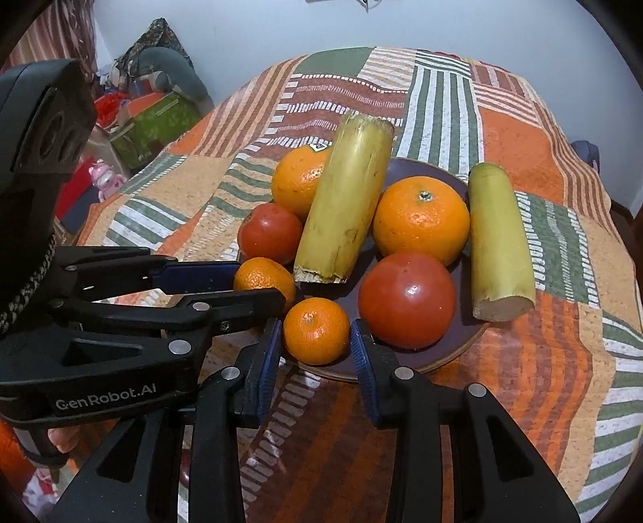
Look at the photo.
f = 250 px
### Using the usual image convention with the origin at the top-left corner, which has a smaller row index: the red tomato near (407, 295) or the striped patchwork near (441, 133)?
the striped patchwork

### Suppose both were swapped for identical balls at the same spots. Which ball would appear tinier, the striped patchwork or the red tomato near (407, 295)?
the striped patchwork

### In a depth map from this camera where larger values mean farther, would the striped patchwork have a larger value than the red tomato near (407, 295)?
yes

